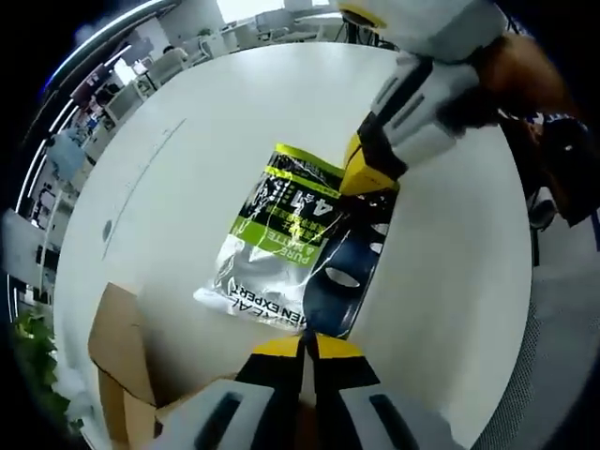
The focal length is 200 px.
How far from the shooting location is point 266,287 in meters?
0.142

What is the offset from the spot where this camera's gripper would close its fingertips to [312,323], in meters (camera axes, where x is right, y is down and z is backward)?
(0.005, 0.005, -0.006)

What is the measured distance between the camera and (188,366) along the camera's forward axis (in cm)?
13.0

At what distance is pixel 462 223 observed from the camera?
14.0 cm

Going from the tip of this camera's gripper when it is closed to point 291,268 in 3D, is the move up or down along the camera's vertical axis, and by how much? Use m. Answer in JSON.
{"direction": "up", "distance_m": 0.033}

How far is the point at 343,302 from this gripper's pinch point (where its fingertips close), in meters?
0.030

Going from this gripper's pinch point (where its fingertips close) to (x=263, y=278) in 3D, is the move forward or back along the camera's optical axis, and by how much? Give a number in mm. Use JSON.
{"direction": "forward", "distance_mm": 21}

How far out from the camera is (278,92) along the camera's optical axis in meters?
0.235

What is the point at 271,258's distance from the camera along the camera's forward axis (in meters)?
0.149

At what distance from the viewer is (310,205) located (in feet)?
0.520

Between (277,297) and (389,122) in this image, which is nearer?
(389,122)

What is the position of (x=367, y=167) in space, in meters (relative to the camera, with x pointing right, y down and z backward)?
(0.035, -0.046, -0.108)

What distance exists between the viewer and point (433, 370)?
10.7 cm

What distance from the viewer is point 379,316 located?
12.8 cm

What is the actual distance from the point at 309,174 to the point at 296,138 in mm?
61

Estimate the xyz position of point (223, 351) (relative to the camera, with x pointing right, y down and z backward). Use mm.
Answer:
(-69, 86, -133)

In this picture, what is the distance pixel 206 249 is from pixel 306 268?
3.68 inches

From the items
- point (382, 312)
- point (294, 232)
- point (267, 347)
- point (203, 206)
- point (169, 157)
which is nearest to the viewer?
point (267, 347)

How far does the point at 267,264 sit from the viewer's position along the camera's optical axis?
0.485ft

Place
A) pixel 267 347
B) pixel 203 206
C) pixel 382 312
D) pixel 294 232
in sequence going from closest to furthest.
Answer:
pixel 267 347 < pixel 382 312 < pixel 294 232 < pixel 203 206

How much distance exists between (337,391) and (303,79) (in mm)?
378

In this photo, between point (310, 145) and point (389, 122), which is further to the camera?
point (310, 145)

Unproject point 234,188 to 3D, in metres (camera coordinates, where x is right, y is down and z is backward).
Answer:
(-0.073, -0.055, -0.179)

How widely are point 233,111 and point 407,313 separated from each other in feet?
1.086

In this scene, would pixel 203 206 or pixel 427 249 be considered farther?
pixel 203 206

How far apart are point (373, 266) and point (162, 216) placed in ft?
0.757

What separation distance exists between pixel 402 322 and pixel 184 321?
0.600 feet
